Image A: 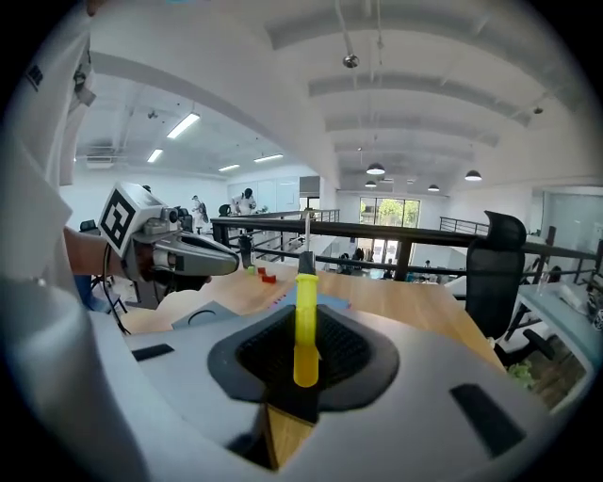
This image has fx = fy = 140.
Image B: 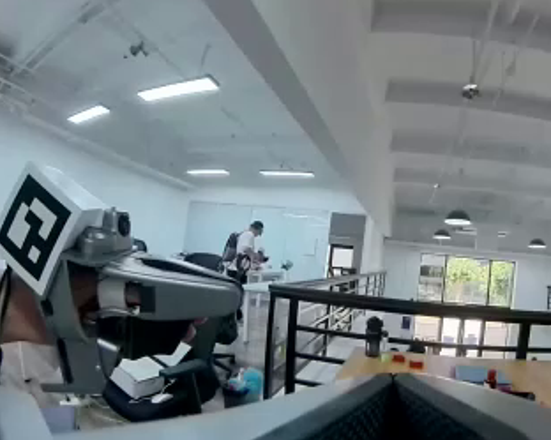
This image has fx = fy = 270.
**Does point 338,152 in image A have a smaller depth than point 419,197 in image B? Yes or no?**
yes

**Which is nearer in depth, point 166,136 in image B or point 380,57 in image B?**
point 380,57 in image B

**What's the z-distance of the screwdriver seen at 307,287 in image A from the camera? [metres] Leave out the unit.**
0.1

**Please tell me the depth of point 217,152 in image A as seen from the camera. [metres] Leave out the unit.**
4.9

